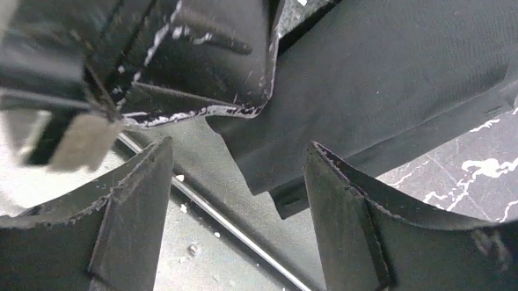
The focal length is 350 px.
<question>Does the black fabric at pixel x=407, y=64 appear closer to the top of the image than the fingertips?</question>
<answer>Yes.</answer>
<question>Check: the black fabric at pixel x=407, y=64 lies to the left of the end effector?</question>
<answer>No.</answer>
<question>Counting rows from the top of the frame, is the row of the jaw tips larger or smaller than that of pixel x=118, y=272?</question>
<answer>The row number is smaller for the jaw tips.</answer>
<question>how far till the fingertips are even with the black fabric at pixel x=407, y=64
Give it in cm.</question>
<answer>4.0 centimeters in the pointing direction.</answer>
